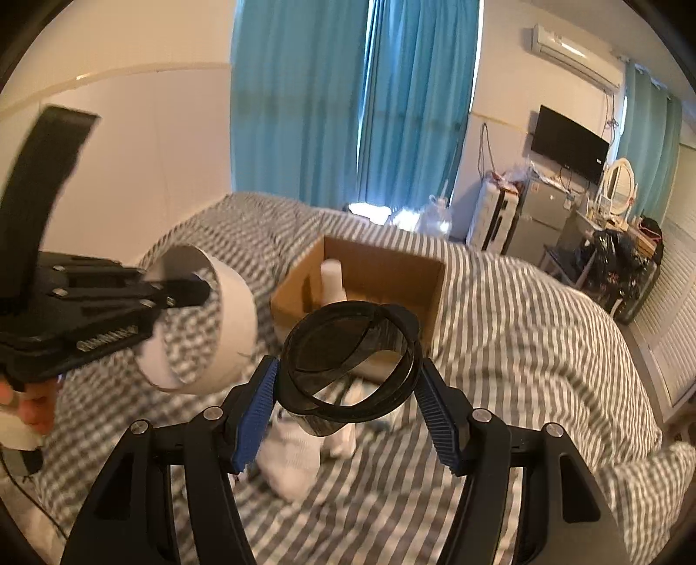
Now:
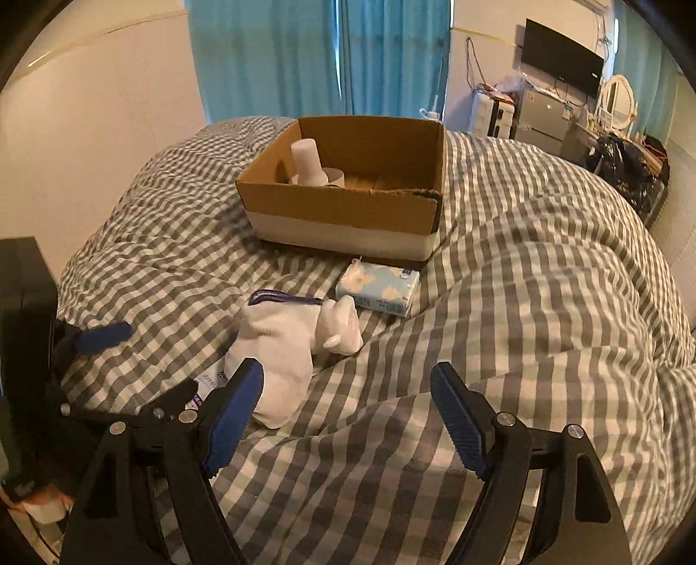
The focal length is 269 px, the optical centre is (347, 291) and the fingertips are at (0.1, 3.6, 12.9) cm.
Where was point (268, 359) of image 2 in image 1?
[291, 458]
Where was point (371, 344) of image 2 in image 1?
[362, 451]
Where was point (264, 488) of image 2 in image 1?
[284, 539]
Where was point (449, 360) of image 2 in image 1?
[413, 471]
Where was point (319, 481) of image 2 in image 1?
[323, 537]
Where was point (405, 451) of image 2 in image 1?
[379, 523]
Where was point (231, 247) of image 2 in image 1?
[257, 350]
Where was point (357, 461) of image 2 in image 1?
[351, 528]
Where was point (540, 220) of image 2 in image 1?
[508, 359]
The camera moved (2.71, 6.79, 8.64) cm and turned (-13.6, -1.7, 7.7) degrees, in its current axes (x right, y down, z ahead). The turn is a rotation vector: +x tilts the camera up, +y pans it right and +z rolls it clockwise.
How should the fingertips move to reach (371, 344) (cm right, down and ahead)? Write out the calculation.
Match in image 1: (362, 451)
Lens distortion: too large to triangulate
Depth by eye ≈ 22.4 cm
Right of the camera = (x - centre x) × depth / focal length = (371 - 347) × 22.4 / 269 = 2.0 cm
Down from the camera = (y - centre y) × depth / focal length = (344 - 291) × 22.4 / 269 = 4.4 cm
From the fingertips = (right, down, depth) - fingertips = (2.0, 4.4, 22.4) - (0.1, 3.6, 12.9) = (1.9, 0.8, 9.5) cm
Would closing now pinch that exact spot? no
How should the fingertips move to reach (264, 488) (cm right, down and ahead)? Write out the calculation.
Match in image 1: (284, 539)
Lens distortion: too large to triangulate
Depth by eye ≈ 12.5 cm
Right of the camera ≈ -5.1 cm
Down from the camera ≈ 12.0 cm
From the fingertips = (right, down, depth) - fingertips = (-5.1, 12.0, 12.5) - (0.1, 3.6, 12.9) = (-5.2, 8.4, -0.4) cm
Would closing now pinch that exact spot? no
